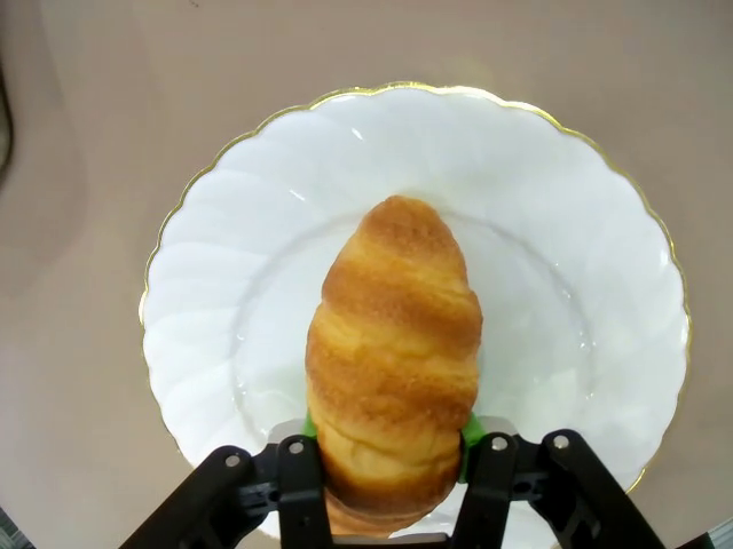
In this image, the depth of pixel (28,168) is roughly 0.16m.
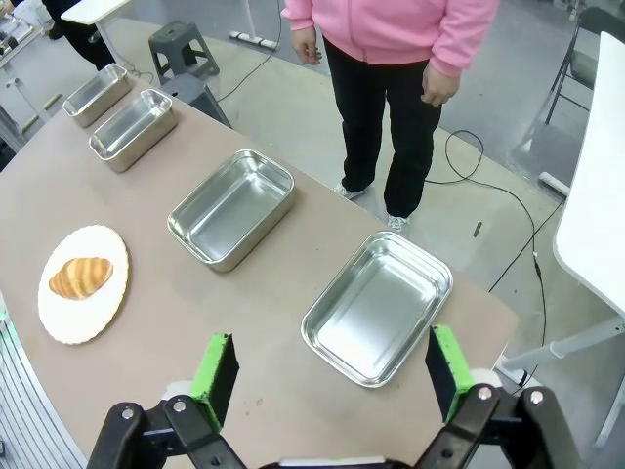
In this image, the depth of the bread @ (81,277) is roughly 0.49m.
